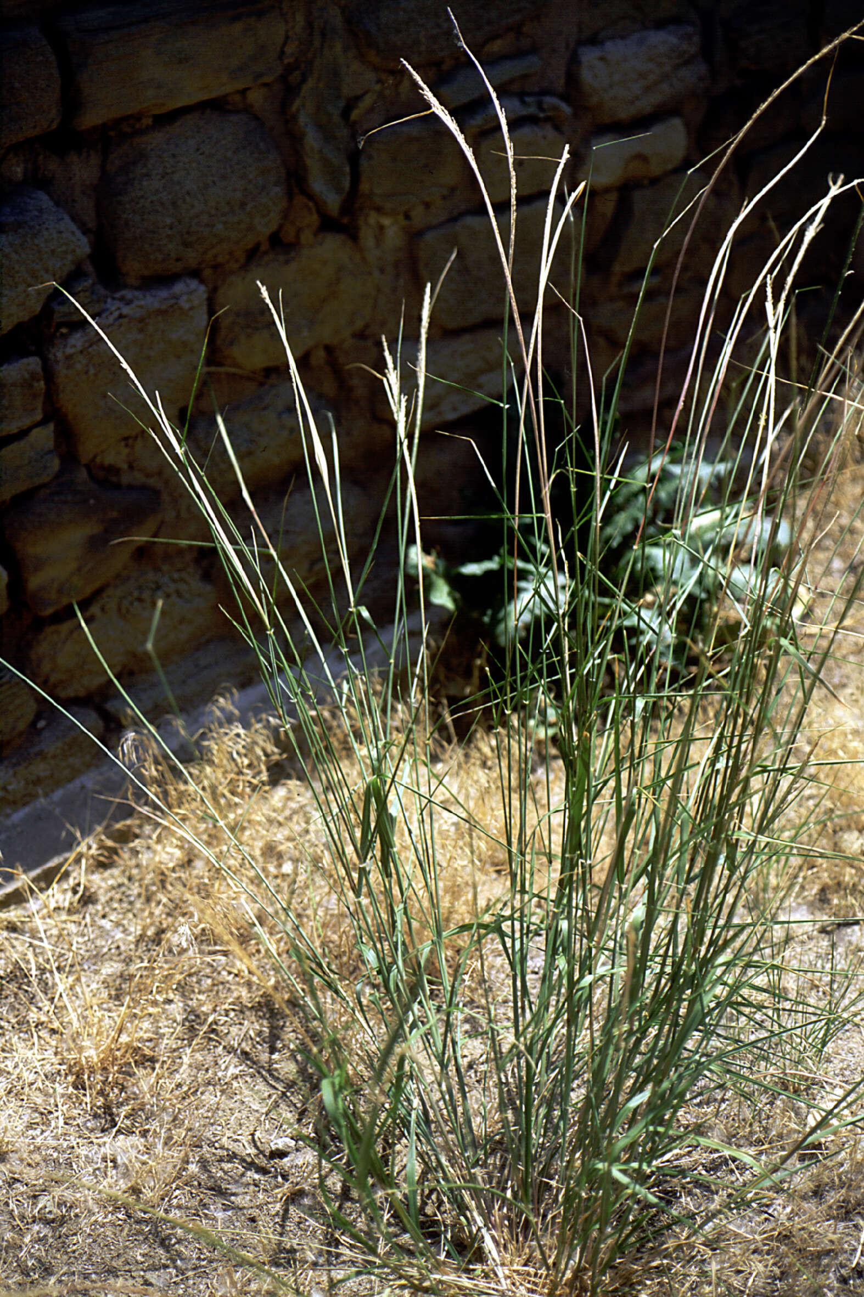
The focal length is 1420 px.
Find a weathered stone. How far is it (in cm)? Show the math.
Position in the image: (126, 632)
Edge pixels: (27, 674), (214, 590)
Size in pixels = sqrt((214 - 27)**2 + (674 - 590)**2) = 205 px
True size ~ 24.0 cm
Depth = focal length * true size / size in pixels = 1420 * 24.0 / 205 = 166.2 cm
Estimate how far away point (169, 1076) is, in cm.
129.6
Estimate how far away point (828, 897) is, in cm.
139.2
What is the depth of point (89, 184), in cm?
152.5
